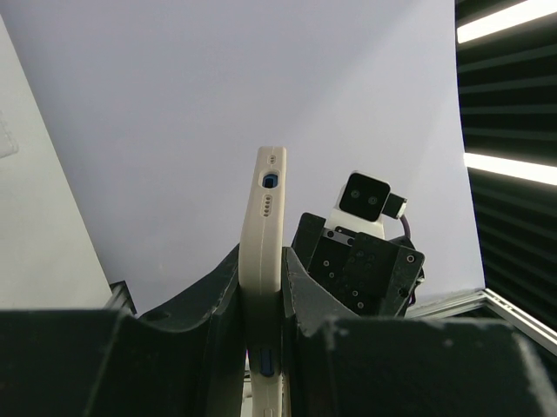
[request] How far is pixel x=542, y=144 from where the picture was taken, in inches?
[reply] Approximately 78.5 inches.
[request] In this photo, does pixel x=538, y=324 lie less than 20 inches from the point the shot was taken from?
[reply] no
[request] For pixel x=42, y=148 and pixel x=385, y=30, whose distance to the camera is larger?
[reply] Pixel x=385, y=30 is the more distant one.
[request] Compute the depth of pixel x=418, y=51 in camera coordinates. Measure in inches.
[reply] The camera is 31.4 inches from pixel x=418, y=51.
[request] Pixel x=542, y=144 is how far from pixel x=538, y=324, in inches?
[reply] Approximately 66.5 inches.
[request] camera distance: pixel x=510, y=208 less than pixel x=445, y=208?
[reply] no
